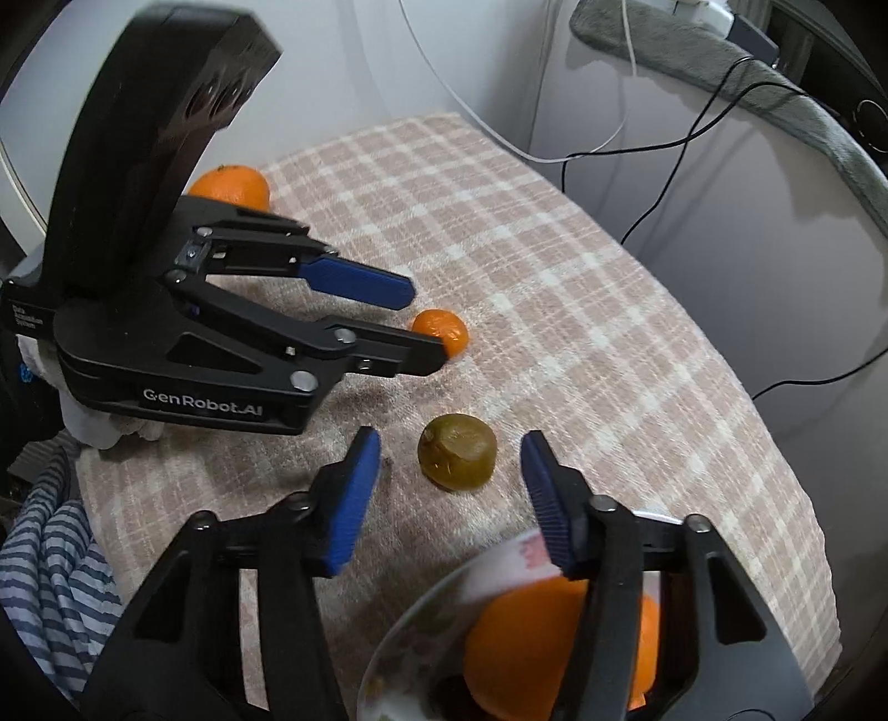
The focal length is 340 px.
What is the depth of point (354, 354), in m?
0.112
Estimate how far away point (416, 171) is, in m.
0.261
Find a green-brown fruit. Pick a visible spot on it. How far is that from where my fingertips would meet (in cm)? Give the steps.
Where the fingertips would meet: pixel (449, 445), depth ≈ 12.9 cm
Green-brown fruit: pixel (458, 446), depth ≈ 13.0 cm
Forward = object depth − fingertip depth = 13.0 − 12.9 = 0.1 cm
Right of the fingertips ≈ 0.3 cm
Down from the fingertips ≈ 0.1 cm
Straight-line distance = √(forward² + right² + down²) = √(0.1² + 0.3² + 0.1²) = 0.3 cm
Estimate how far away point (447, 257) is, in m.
0.213
